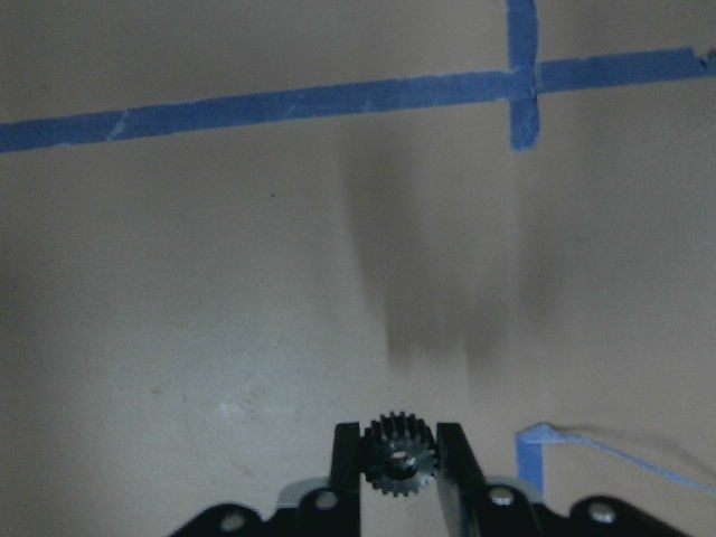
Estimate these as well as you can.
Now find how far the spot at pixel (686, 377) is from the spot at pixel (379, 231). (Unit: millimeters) 125
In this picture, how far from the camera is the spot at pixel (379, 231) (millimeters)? 185
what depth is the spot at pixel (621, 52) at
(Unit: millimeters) 170
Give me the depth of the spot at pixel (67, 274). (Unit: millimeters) 194
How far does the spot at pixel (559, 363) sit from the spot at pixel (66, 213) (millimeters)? 189
